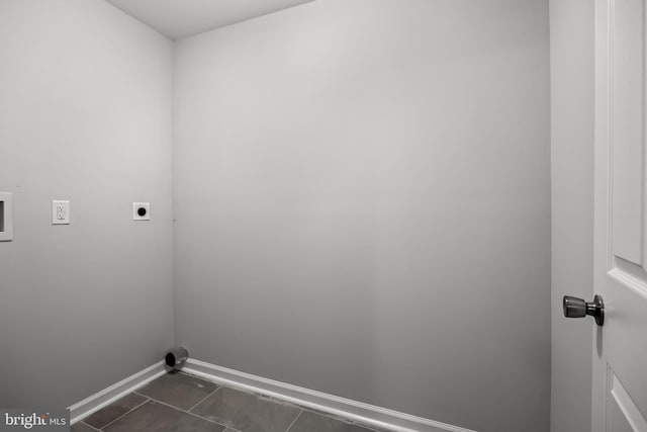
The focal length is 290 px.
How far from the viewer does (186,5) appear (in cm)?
179

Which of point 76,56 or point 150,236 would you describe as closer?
point 76,56

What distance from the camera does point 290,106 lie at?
177cm

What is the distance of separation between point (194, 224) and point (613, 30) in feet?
7.18

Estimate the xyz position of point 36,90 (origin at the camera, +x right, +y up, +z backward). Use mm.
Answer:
(-1453, 635, -1452)

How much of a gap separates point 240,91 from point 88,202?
3.74 ft

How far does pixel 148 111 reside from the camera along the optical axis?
6.57 ft

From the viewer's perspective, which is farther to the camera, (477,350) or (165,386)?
(165,386)

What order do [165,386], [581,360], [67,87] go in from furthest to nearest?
[165,386] → [67,87] → [581,360]

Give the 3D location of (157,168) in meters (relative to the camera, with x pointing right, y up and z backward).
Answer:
(-1.20, 0.34, -2.06)

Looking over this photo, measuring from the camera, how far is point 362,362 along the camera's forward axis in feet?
5.34

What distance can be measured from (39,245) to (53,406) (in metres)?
0.86

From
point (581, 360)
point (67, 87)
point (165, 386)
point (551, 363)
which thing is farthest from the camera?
point (165, 386)

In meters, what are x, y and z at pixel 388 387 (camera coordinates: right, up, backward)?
(0.36, -0.94, -1.57)

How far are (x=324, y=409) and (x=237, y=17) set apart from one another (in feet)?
8.27

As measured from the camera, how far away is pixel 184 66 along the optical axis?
6.95ft

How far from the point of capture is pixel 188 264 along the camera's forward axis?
2.12 m

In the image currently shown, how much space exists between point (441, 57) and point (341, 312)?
1468mm

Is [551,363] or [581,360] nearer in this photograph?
[581,360]

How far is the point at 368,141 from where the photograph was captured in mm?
1594

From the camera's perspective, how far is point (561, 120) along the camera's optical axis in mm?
1104

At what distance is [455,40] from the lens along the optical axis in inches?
56.1

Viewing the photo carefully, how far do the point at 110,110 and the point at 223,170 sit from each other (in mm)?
747
